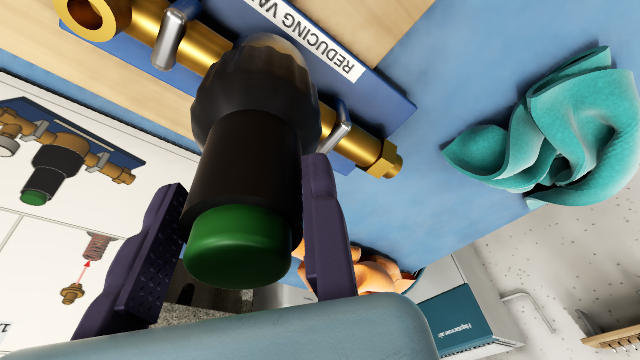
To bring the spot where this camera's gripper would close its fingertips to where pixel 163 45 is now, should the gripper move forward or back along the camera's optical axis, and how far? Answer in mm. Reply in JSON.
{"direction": "forward", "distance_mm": 28}

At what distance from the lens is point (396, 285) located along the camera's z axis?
1.588 ft

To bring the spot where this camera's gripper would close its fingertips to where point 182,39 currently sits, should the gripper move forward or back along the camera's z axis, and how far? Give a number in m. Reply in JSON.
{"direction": "forward", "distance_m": 0.030}

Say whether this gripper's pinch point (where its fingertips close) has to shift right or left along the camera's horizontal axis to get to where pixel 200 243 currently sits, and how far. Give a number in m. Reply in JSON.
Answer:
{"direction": "left", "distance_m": 0.029}

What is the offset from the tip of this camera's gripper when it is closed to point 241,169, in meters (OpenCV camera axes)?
(-0.020, 0.001, -0.026)

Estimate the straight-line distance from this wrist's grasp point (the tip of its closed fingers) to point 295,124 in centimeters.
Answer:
2.6

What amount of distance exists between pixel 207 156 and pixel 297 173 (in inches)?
1.42

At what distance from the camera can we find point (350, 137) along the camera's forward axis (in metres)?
0.207

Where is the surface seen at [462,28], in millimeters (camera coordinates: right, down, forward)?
(115, -122, 212)

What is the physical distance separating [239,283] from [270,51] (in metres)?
0.116

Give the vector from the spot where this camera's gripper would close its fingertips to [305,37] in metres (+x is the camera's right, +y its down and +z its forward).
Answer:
(-0.003, -0.096, 0.068)

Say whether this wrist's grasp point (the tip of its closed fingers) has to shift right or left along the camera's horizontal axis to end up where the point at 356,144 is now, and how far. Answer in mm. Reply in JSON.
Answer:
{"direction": "right", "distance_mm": 36}

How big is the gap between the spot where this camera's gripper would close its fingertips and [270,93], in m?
0.039

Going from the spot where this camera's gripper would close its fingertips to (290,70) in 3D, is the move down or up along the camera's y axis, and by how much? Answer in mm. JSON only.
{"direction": "up", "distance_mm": 51}

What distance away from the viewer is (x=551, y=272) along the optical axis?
3.310 feet

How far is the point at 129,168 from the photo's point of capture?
236 millimetres

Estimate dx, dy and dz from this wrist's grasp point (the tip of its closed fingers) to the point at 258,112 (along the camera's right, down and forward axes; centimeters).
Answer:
(-2.1, -2.6, 0.0)

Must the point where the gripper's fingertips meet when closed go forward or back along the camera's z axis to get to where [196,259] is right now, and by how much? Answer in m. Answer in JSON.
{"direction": "back", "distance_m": 0.036}

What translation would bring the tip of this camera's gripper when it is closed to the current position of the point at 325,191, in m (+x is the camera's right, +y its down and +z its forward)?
(0.009, 0.009, -0.022)
